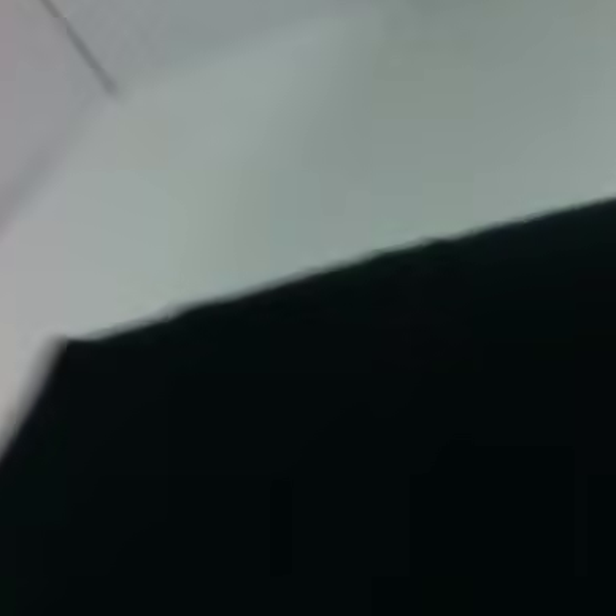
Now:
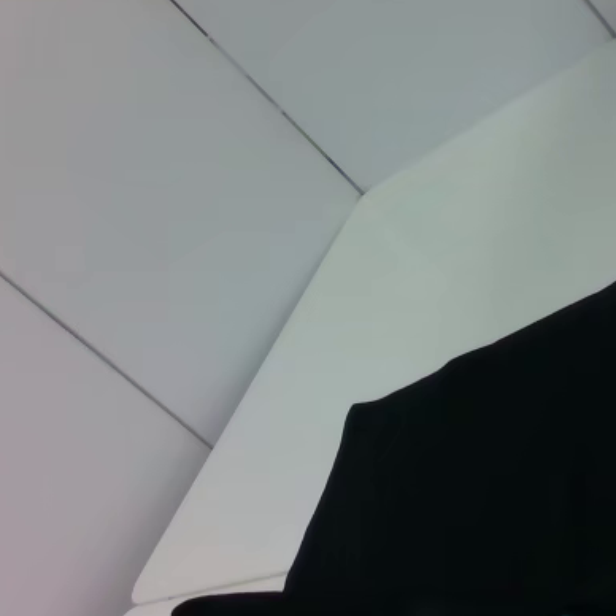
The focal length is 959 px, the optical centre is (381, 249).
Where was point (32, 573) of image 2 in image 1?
out of view
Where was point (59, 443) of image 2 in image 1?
out of view
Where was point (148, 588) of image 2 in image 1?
out of view
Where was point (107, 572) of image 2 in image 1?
out of view
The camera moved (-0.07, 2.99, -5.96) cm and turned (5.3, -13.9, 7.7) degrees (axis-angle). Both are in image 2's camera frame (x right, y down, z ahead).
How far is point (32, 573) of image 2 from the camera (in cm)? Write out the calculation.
Match in image 1: out of view, so can't triangulate
Depth by eye ~ 84.7 cm
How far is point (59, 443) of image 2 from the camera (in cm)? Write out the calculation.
Match in image 1: out of view, so can't triangulate
Depth by eye ~ 89.4 cm
